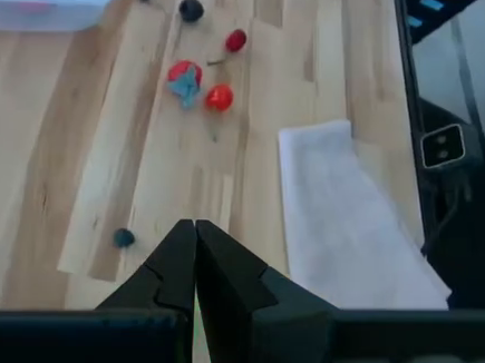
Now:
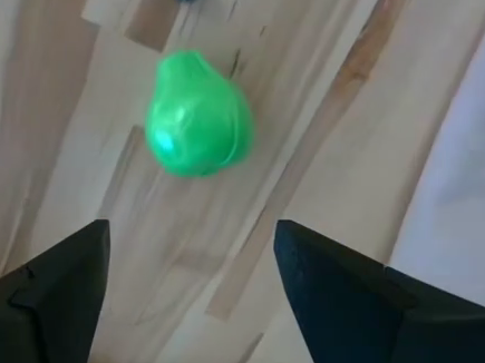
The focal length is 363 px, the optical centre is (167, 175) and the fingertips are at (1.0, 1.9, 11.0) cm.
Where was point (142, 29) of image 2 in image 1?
[99, 270]
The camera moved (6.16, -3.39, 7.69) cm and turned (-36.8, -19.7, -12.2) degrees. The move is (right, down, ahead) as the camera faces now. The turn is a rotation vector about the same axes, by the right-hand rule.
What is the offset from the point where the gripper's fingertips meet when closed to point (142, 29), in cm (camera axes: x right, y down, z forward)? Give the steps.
Same point in image 1: (99, 270)
Lens distortion: small
Corrected for the turn = (99, 270) rotated by (36.8, 19.7, 12.2) degrees = (236, 23)
Disparity in x = 236 − 142 = 94 px
Pixels from centre = 236 − 167 = 69 px
Depth = (focal length × move right − pixels from centre × move ahead) ÷ disparity = (363 × 6.16 − 69 × 7.69) ÷ 94 = (2236.08 − 530.61) ÷ 94 = 1705.47 ÷ 94 = 18.1 cm
Right of the camera = (x − centre x) × depth ÷ focal length = (142 − 167) × 18.1 ÷ 363 = -1.2 cm
Down from the camera = (y − centre y) × depth ÷ focal length = (29 − 175) × 18.1 ÷ 363 = -7.3 cm
From the fingertips = (right, down, depth) − fingertips = (-1.2, -7.3, 18.1) − (1.0, 1.9, 11.0) = (-2.2, -9.2, 7.1) cm
Would closing now pinch that exact spot? no
